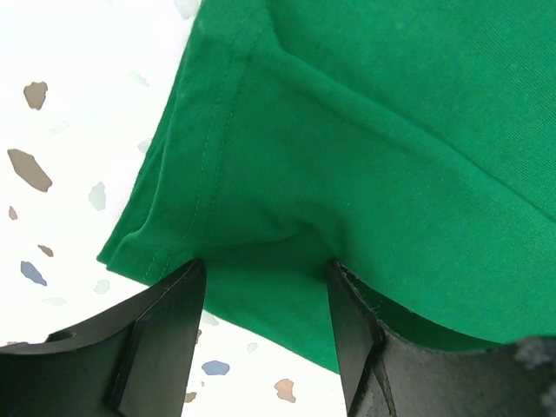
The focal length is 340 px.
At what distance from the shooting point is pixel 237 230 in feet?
0.480

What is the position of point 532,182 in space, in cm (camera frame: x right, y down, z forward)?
(9.7, -1.1, 13.0)

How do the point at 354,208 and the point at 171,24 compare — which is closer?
the point at 171,24

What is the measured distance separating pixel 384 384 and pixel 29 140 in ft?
0.516

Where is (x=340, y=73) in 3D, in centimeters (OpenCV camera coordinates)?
(2.0, -4.9, 12.1)

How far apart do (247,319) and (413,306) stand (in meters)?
0.080

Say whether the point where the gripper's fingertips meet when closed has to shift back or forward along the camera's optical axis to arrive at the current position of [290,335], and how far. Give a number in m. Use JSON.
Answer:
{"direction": "forward", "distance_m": 0.021}

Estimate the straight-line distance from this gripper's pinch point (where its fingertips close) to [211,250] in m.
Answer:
0.026

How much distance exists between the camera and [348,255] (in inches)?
5.91

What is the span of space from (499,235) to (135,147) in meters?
0.155

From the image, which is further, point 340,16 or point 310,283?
point 310,283

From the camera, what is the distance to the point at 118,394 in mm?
69

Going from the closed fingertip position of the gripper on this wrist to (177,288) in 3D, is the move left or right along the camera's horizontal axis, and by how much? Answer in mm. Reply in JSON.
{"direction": "left", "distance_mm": 26}

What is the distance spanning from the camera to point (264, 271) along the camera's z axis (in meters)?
0.156

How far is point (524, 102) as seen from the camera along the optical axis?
0.390 feet

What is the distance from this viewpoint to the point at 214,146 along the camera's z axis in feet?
0.437

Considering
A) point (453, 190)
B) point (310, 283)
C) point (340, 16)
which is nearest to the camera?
point (340, 16)

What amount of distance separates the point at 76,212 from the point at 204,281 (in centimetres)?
6.6

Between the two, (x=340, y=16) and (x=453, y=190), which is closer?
(x=340, y=16)

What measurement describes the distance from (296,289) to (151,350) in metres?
0.083

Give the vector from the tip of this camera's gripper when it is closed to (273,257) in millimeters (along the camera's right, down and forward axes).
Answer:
(3, -4, 5)

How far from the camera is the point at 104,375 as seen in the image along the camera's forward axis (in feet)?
0.209

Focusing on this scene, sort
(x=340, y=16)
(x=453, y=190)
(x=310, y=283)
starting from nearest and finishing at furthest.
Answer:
(x=340, y=16) < (x=453, y=190) < (x=310, y=283)

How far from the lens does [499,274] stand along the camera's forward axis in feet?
0.488

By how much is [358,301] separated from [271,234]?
2.32 inches

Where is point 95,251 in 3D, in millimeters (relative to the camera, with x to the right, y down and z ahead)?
(-89, 19, 159)

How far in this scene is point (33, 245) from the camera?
0.525ft
